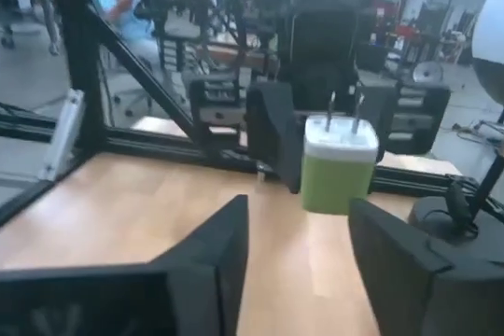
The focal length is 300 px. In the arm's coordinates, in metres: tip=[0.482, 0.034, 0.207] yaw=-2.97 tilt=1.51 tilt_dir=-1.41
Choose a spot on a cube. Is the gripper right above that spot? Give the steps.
Cube: at (341, 174)
Going straight down, the gripper lands: below the image
Gap right in the image: about 0.018 m
Gap up in the image: about 0.032 m
Image right, in the arm's axes = (cos(yaw), sin(yaw)) = (cos(-2.97), sin(-2.97)) = (-0.985, -0.171)
Image up, in the arm's axes = (-sin(yaw), cos(yaw)) = (0.171, -0.985)
Move = gap right * image right + gap up * image up = 0.018 * (-0.985, -0.171) + 0.032 * (0.171, -0.985) = (-0.012, -0.035) m
New position = tip + move = (0.482, 0.034) + (-0.012, -0.035) = (0.470, -0.001) m
Distance to move = sqrt((-0.012)^2 + (-0.035)^2) = 0.037 m
Lined up (within 0.02 m)? 0.037 >= 0.02, so no
